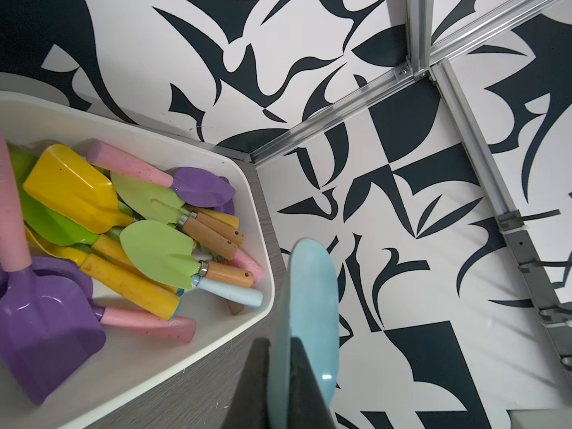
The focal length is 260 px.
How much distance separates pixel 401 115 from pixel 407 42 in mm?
146

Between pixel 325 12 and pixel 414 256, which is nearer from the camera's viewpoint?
pixel 325 12

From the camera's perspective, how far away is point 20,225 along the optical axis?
188 mm

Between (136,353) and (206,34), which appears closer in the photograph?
(136,353)

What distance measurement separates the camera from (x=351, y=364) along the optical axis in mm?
653

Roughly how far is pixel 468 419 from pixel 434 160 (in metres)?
0.496

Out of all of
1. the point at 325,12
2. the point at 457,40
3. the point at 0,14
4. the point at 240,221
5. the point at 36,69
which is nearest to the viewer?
the point at 0,14

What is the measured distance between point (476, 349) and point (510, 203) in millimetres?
276

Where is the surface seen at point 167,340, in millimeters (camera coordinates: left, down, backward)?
(133, 132, -287)

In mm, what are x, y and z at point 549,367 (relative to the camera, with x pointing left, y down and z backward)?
(-469, 256, -495)

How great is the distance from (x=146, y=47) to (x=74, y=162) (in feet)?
0.515

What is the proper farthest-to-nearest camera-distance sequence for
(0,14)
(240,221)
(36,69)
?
(240,221) → (36,69) → (0,14)

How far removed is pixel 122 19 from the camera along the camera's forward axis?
25.8cm

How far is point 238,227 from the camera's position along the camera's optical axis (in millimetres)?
446

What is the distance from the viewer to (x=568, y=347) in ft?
1.517

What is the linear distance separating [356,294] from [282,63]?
498 millimetres

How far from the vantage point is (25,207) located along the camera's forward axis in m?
0.209

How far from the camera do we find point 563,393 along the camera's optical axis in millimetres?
488

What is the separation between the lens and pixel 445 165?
54.9 cm

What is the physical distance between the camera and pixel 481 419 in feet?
1.783

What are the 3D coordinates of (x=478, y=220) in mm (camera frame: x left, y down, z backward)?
(-377, 10, -530)

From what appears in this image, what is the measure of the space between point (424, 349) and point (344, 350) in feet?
0.581

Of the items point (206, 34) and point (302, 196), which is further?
point (302, 196)
